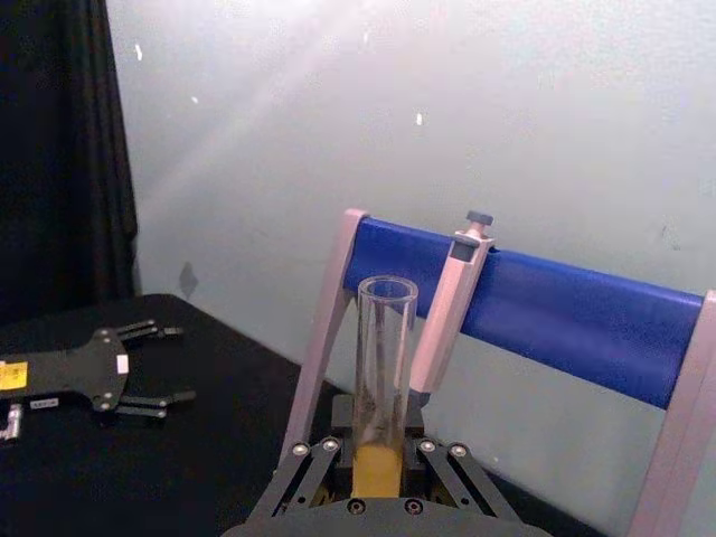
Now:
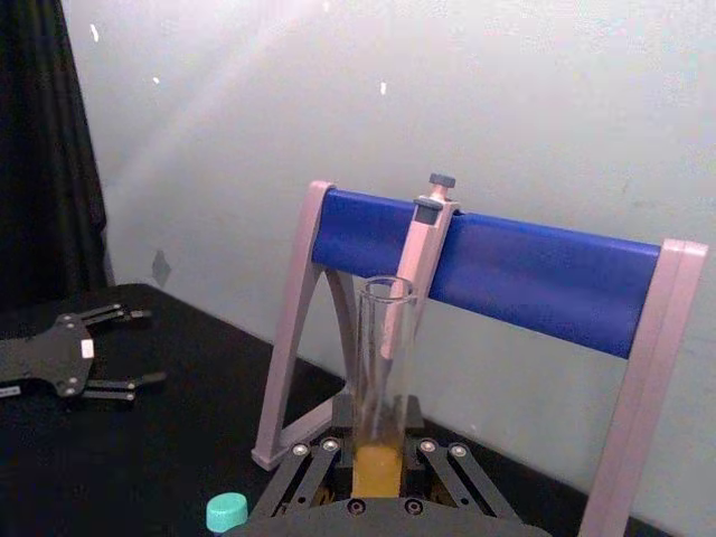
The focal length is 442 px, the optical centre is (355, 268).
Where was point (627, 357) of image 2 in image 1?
[665, 407]
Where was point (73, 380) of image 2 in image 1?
[108, 395]
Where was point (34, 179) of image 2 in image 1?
[72, 189]
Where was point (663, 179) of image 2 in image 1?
[702, 224]
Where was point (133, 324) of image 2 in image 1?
[166, 341]
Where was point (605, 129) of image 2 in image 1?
[643, 171]
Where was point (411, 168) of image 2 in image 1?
[443, 199]
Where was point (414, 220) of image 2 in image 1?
[450, 256]
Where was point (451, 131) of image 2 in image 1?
[486, 165]
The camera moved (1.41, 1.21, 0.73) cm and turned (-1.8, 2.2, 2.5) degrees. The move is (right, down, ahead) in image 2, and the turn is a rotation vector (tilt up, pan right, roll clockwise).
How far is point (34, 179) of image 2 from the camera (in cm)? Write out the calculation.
In image 1: (72, 189)
Lens distortion: small
With the camera's turn undone = (72, 189) rotated by (1.8, -2.2, -2.5) degrees = (42, 186)
Shift in x = 42 − 34 = 8 px, too small to triangulate
Depth by eye ≈ 86.7 cm
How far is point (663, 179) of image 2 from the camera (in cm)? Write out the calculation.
In image 1: (702, 224)
Lens distortion: small
With the camera's turn undone = (702, 224) rotated by (1.8, -2.2, -2.5) degrees = (674, 197)
Shift in y = 197 − 179 = 18 px
Pixels from centre = 197 − 268 = -71 px
Depth = (focal length × move down − pixels from centre × move ahead) / shift = (442 × 1.21 − (-71) × 0.73) / 18 = (534.82 − (-51.83)) / 18 = 586.65 / 18 = 32.6 cm
